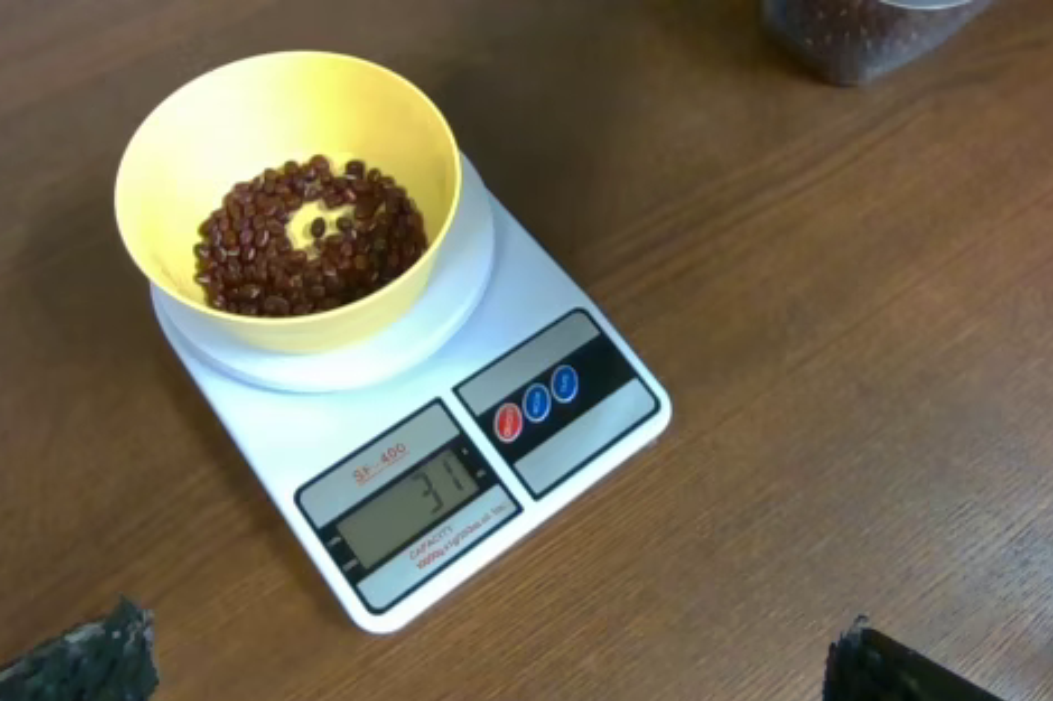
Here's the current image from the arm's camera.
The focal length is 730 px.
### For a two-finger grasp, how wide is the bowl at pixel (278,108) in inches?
4.5in

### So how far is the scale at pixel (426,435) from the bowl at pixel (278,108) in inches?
5.7in

